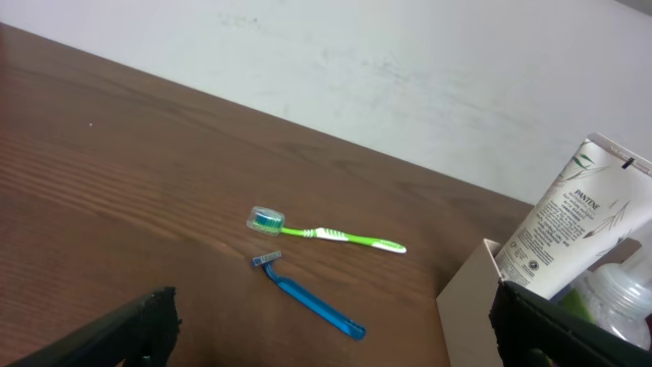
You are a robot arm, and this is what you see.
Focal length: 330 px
Q: Which way should the gripper drift, right or left, to steer clear of the tube?
A: Left.
Q: If the photo were a map with north at the top, would the tube be north of the bottle near (x=607, y=299)?
A: Yes.
Q: After turning the picture upside down, would the bottle near (x=607, y=299) end up nearer the top edge than the tube?
A: Yes.
